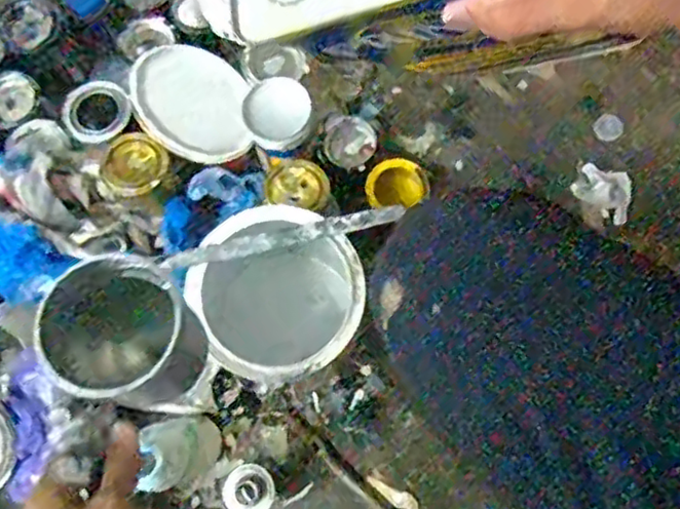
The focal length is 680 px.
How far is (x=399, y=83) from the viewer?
0.88 m

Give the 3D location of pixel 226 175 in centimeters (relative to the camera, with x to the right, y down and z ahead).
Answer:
(-13.8, -9.6, 84.1)

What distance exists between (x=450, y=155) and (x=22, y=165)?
507mm

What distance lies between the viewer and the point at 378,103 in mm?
886

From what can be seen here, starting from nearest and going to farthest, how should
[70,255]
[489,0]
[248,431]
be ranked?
[489,0] < [70,255] < [248,431]

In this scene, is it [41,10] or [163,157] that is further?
[41,10]

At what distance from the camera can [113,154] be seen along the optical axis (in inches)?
29.25

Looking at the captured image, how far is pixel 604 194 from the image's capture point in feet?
2.72

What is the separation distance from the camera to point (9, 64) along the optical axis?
0.84 metres

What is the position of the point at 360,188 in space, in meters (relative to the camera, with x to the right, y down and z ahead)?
(0.024, -0.078, 0.802)

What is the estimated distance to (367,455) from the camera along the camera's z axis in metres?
0.80

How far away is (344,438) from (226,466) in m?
0.14

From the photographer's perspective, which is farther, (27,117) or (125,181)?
(27,117)

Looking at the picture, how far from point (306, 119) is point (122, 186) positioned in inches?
8.33

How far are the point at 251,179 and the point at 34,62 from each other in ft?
0.97

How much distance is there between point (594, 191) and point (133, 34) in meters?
0.60

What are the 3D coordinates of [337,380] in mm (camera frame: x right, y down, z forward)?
(-3, 151, 825)

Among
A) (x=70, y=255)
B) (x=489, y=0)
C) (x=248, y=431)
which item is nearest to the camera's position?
(x=489, y=0)

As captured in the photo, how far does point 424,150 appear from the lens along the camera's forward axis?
0.90 m

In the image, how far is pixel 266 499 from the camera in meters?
0.68

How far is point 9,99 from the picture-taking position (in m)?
0.83

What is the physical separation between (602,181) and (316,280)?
0.38 metres

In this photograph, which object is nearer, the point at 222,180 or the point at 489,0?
the point at 489,0
